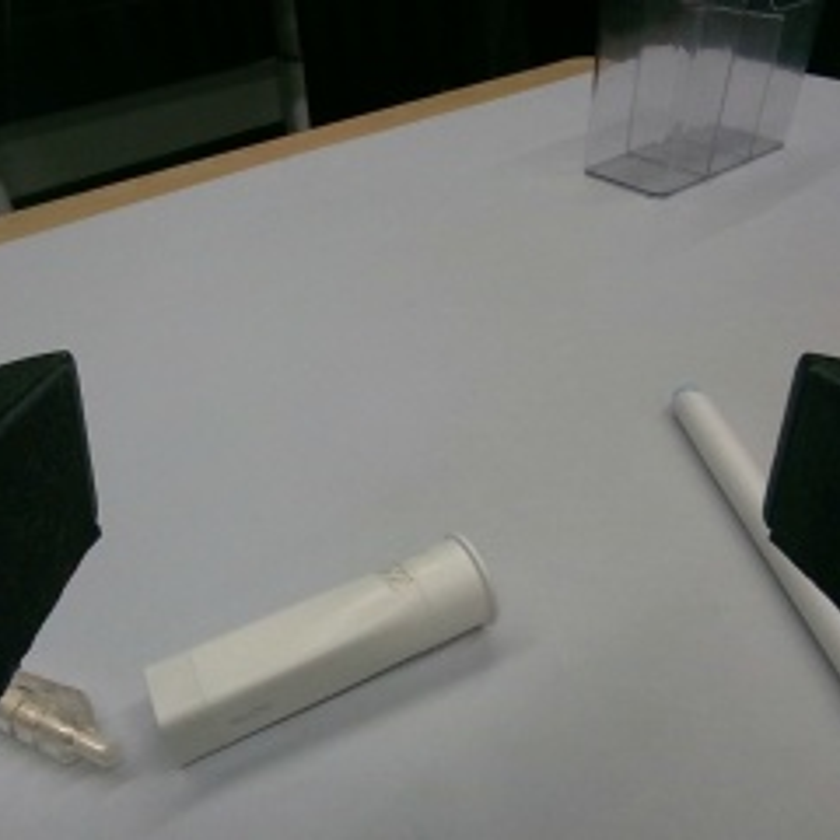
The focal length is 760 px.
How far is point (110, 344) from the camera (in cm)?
34.5
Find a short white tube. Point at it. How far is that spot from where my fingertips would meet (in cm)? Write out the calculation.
Where the fingertips would meet: at (441, 433), depth ≈ 11.2 cm
Short white tube: at (299, 656), depth ≈ 18.5 cm
Ahead = object depth − fingertip depth = 18.5 − 11.2 = 7.3 cm
Right of the fingertips ≈ -2.8 cm
Down from the fingertips ≈ 5.6 cm
Total distance = √(ahead² + right² + down²) = √(7.3² + (-2.8)² + 5.6²) = 9.6 cm
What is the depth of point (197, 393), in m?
0.311
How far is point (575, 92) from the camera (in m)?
0.607
